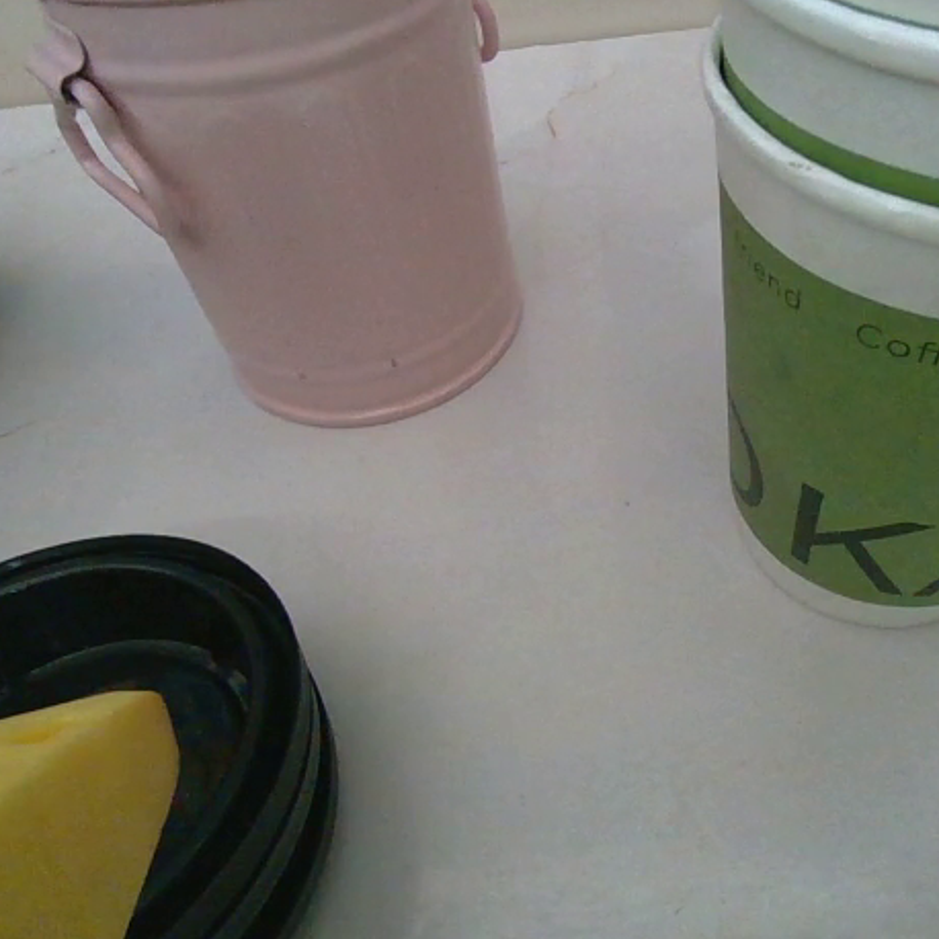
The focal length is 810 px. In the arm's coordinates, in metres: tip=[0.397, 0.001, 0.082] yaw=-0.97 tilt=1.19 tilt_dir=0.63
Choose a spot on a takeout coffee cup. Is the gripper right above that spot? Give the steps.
Takeout coffee cup: pixel (933, 411)
Going straight down, the gripper lands at: (598, 883)
Error right in the image ≈ 0.051 m
Error up in the image ≈ 0.041 m
Image right, in the arm's axes = (cos(yaw), sin(yaw)) = (cos(-0.97), sin(-0.97)) = (0.565, -0.825)
Image up, in the arm's axes = (-sin(yaw), cos(yaw)) = (0.825, 0.565)
Move = error right * image right + error up * image up = 0.051 * (0.565, -0.825) + 0.041 * (0.825, 0.565) = (0.063, -0.019) m
New position = tip + move = (0.397, 0.001) + (0.063, -0.019) = (0.460, -0.018) m
Length of the move = sqrt(0.063^2 + (-0.019)^2) = 0.066 m
Lined up (within 0.02 m)? 0.066 >= 0.02, so no
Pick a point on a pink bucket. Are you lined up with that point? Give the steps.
Pink bucket: pixel (300, 203)
Going straight down, the gripper lands at: (598, 883)
Error right in the image ≈ -0.058 m
Error up in the image ≈ 0.115 m
Image right, in the arm's axes = (cos(yaw), sin(yaw)) = (cos(-0.97), sin(-0.97)) = (0.565, -0.825)
Image up, in the arm's axes = (-sin(yaw), cos(yaw)) = (0.825, 0.565)
Move = error right * image right + error up * image up = -0.058 * (0.565, -0.825) + 0.115 * (0.825, 0.565) = (0.062, 0.113) m
New position = tip + move = (0.397, 0.001) + (0.062, 0.113) = (0.459, 0.114) m
Length of the move = sqrt(0.062^2 + 0.113^2) = 0.129 m
Lined up (within 0.02 m)? 0.129 >= 0.02, so no
